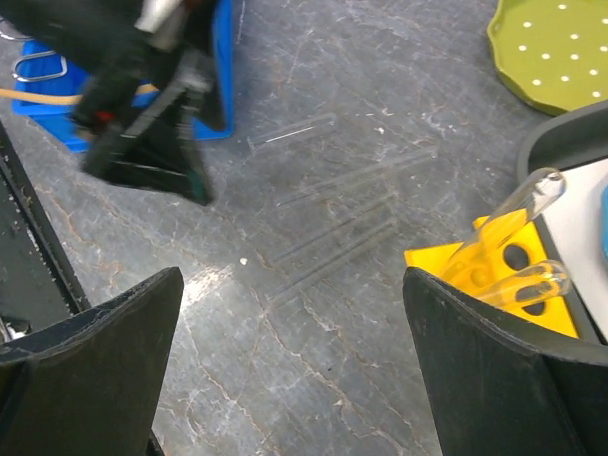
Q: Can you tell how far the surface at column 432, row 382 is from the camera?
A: 12.1 centimetres.
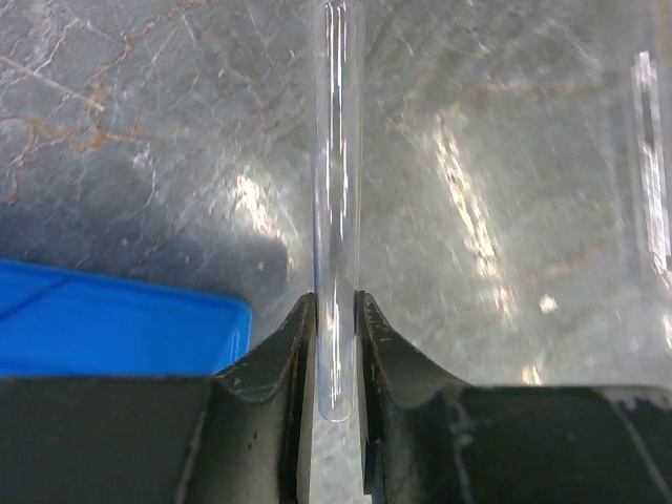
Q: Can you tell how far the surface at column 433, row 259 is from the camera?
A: 18.8 centimetres.
